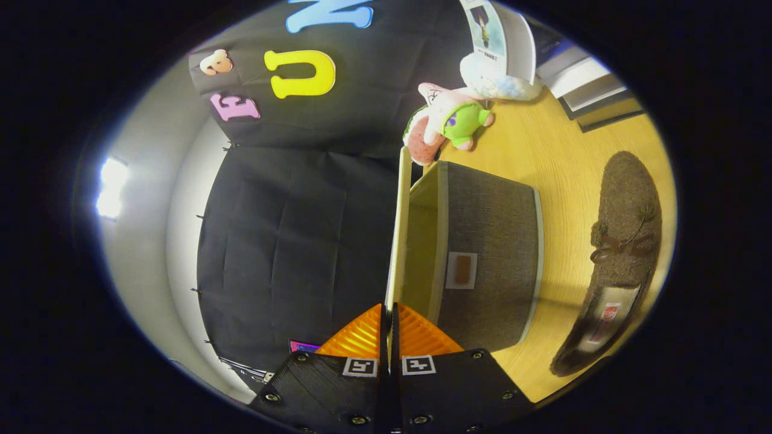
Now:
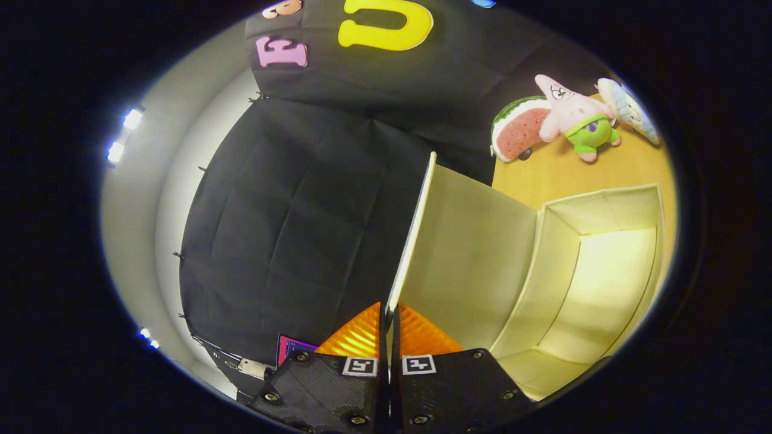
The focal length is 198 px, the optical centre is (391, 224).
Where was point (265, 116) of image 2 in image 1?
[240, 162]
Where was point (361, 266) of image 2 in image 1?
[343, 275]
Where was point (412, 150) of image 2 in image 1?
[365, 171]
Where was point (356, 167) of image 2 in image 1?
[321, 195]
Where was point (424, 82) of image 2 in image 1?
[349, 116]
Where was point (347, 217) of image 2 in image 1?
[322, 237]
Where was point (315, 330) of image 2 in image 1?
[316, 334]
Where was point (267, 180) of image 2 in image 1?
[255, 218]
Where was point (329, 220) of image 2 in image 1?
[309, 242]
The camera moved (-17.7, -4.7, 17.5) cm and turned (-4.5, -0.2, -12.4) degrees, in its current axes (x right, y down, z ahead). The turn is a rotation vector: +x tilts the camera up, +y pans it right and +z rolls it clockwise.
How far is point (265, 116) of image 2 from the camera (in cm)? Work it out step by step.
In image 1: (240, 162)
Lens distortion: too large to triangulate
Depth by eye ≈ 87.1 cm
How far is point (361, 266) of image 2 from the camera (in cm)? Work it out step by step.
In image 1: (343, 275)
Lens distortion: too large to triangulate
Depth by eye ≈ 86.5 cm
